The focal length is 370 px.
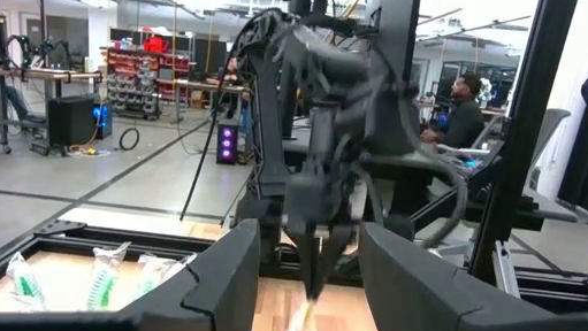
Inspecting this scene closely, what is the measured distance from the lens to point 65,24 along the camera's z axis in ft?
14.325

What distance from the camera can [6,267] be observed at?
503mm

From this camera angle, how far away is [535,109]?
0.523 metres

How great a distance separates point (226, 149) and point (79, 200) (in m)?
1.602

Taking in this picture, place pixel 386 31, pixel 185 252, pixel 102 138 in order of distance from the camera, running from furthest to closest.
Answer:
pixel 102 138 > pixel 386 31 > pixel 185 252

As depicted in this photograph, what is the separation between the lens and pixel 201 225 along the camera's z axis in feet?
2.383

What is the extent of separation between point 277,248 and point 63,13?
5.039 meters

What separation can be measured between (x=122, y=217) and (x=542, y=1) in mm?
756

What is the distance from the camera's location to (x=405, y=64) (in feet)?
2.833

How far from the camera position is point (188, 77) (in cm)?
455.6

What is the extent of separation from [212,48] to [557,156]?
3850mm

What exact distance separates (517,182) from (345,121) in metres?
0.343

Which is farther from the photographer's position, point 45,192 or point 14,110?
point 14,110

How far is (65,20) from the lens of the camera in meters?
4.355

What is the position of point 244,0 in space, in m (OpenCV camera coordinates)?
(-0.608, -2.010, 4.529)

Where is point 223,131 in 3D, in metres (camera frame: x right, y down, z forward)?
(-0.738, -0.354, 3.873)

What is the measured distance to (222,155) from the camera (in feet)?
12.857

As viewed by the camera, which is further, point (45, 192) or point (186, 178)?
point (186, 178)

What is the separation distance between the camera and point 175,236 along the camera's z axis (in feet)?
2.116

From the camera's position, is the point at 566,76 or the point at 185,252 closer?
the point at 185,252

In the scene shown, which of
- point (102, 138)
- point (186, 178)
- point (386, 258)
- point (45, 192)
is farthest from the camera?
point (102, 138)

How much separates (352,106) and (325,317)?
1.009 ft

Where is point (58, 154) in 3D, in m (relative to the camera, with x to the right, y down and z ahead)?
(-2.309, -0.108, 3.515)
